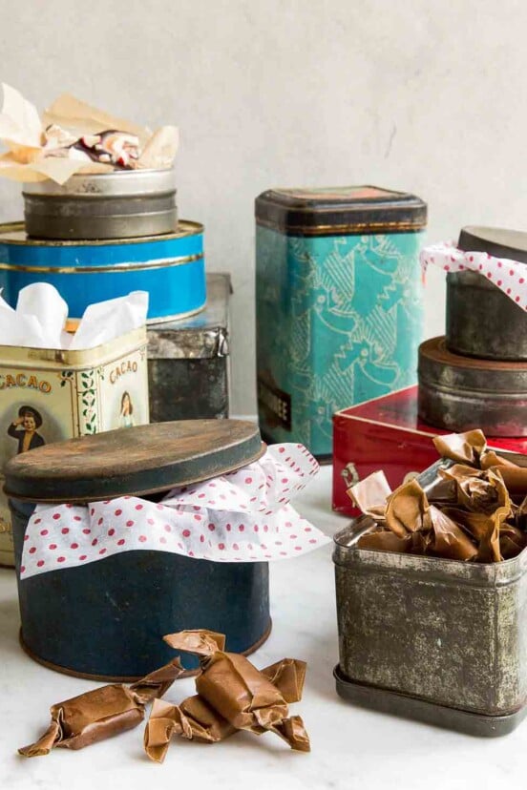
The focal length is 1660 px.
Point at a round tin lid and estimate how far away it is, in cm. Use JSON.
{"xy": [132, 460], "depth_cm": 93.7}
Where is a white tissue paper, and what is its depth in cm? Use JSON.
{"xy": [186, 521], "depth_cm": 92.3}
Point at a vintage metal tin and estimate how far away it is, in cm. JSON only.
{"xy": [334, 304], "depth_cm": 128.2}
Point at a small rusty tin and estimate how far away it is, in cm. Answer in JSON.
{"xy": [135, 582], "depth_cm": 91.8}
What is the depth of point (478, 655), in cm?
87.0
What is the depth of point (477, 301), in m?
1.115
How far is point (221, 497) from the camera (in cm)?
93.7
